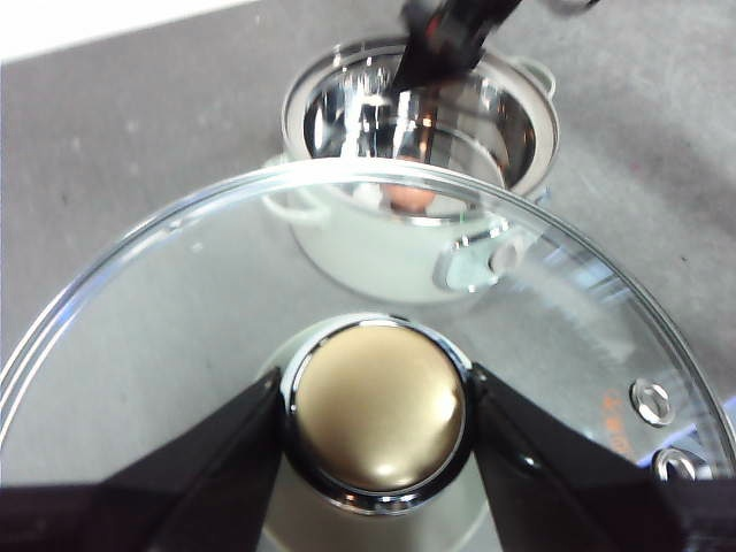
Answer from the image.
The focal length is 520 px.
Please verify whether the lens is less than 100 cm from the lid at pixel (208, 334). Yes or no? Yes.
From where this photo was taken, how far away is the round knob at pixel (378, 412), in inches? Estimated at 4.1 in.
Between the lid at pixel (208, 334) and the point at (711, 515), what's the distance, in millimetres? 466 mm or so.
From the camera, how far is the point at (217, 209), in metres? The camera is 0.184 m from the point at (217, 209).
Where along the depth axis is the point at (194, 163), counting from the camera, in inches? Roughly 23.7 in from the viewpoint.
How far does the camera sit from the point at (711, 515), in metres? 0.053 m, roughly.
